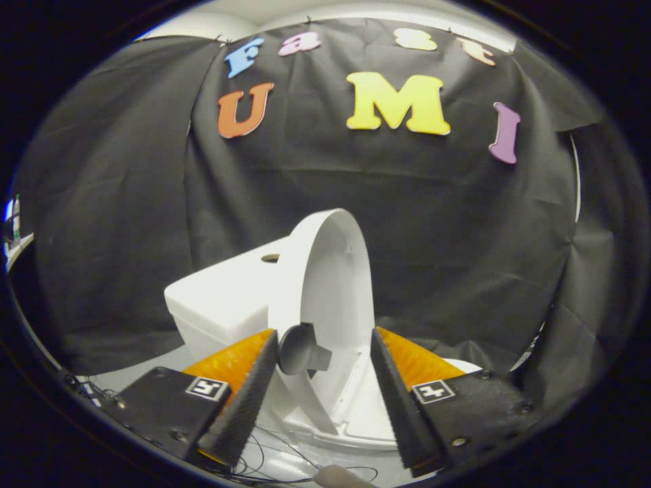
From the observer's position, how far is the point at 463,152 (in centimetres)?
67.2

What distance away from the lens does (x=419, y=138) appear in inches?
28.29

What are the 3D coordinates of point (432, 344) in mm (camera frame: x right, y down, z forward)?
(575, 621, 951)

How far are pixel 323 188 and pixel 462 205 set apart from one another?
60.3 cm

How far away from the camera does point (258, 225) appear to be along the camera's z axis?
3.586 feet

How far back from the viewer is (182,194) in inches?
42.91

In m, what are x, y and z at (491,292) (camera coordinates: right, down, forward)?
(0.774, 0.257, 0.772)

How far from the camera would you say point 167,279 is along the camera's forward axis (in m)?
1.035

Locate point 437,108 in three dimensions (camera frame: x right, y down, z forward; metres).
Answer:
(0.444, -0.628, 0.618)

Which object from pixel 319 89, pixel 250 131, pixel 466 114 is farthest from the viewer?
pixel 250 131

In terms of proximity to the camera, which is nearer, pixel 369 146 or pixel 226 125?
pixel 369 146

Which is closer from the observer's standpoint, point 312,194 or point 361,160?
point 361,160

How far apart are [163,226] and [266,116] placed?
88.9cm

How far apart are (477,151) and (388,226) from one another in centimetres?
55.6

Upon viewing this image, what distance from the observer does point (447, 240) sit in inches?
32.60

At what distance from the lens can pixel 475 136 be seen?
0.615m

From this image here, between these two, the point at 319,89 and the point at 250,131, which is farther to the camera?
the point at 250,131

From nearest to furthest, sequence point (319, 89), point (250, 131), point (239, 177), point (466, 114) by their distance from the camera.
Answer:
point (466, 114), point (319, 89), point (250, 131), point (239, 177)

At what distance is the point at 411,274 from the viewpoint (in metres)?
0.933

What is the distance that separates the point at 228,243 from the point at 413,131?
1.165 metres

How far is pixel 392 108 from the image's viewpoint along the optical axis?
0.688 meters

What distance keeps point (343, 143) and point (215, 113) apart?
0.819 m

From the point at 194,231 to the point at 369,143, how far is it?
1134 mm
